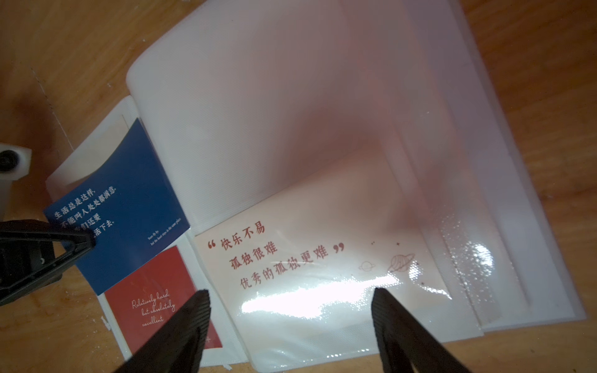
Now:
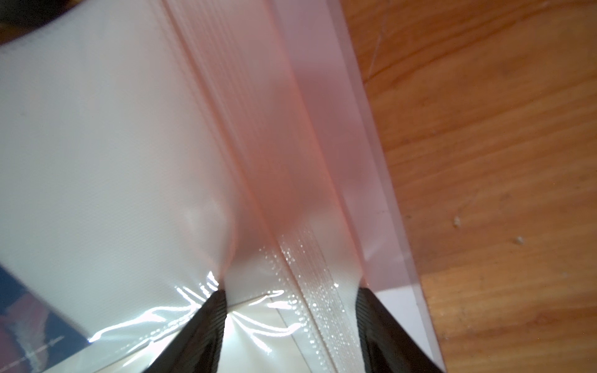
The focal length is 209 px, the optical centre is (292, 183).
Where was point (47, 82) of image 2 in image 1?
[235, 13]
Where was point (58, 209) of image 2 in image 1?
[229, 95]
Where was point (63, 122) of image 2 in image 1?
[240, 36]
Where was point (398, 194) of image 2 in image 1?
[479, 50]
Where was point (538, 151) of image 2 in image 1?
out of view
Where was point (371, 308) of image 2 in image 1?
on the gripper
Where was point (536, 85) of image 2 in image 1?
out of view
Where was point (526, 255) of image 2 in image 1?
out of view
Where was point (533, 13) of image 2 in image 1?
out of view
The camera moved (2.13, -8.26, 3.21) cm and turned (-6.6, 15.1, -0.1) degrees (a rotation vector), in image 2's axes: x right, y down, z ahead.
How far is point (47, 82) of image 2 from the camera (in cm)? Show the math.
Match in image 1: (235, 13)
Lens distortion: small, but non-square pixels can throw off triangulation
Depth by eye ≈ 7.7 cm
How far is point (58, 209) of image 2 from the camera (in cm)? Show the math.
Match in image 1: (229, 95)
Lens distortion: small, but non-square pixels can throw off triangulation
Depth by eye ≈ 8.9 cm
